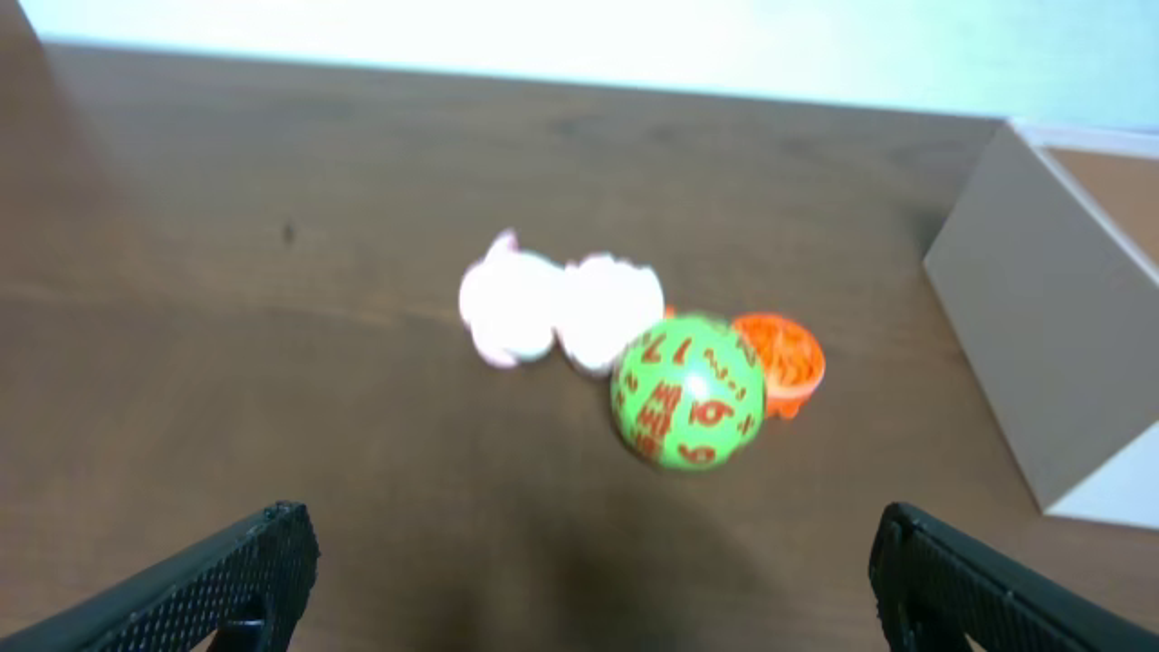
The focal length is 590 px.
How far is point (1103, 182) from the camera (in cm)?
32.2
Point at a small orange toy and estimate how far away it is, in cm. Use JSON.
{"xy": [786, 345], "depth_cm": 28.9}
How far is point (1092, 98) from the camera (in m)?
0.574
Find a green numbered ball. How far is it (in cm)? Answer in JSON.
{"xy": [690, 373], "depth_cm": 22.6}
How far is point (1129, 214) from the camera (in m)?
0.335
